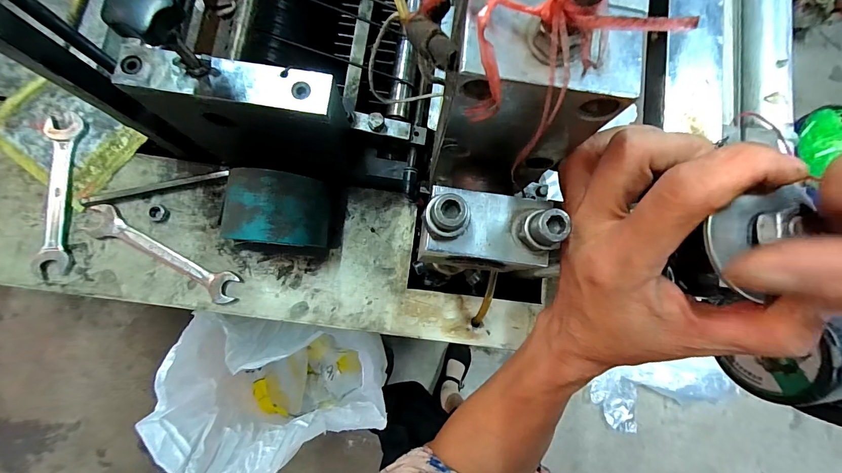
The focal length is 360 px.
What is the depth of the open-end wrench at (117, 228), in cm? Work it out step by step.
Edge pixels: (87, 217), (237, 298)
Actual size across the view: about 17.8 cm
Size in the image = sqrt((237 - 87)^2 + (298 - 217)^2) = 170 px
Distance = focal length * actual size / size in the image = 360 * 17.8 / 170 = 37.7 cm
